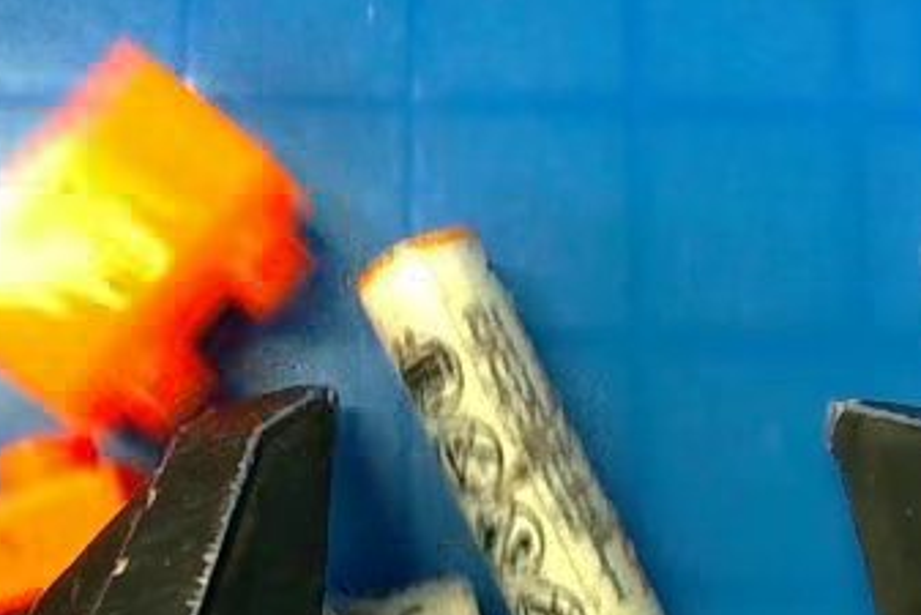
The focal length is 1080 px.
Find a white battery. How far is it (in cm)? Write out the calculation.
Pixel: (583, 602)
Endpoints: (457, 496), (575, 440)
Size in the image = √((575 - 457)² + (496 - 440)²) = 131 px
True size ≈ 1.3 cm
Depth = focal length × true size / size in the image = 1080 × 1.3 / 131 = 10.7 cm
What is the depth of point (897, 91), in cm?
12.4
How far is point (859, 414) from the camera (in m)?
0.114
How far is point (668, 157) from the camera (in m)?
0.120
